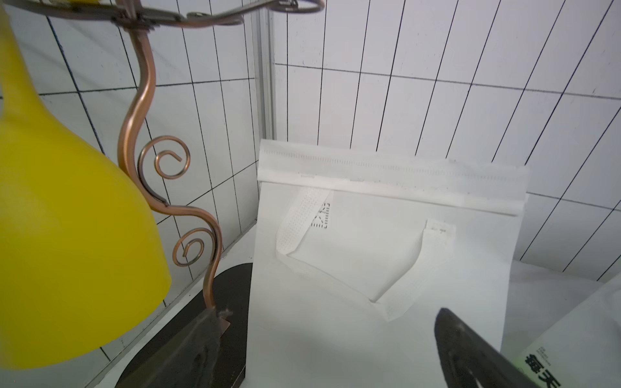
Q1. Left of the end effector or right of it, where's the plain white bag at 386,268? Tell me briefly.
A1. right

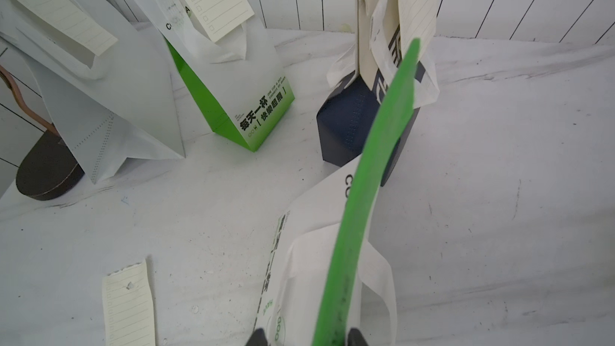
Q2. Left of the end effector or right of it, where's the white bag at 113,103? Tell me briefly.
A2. left

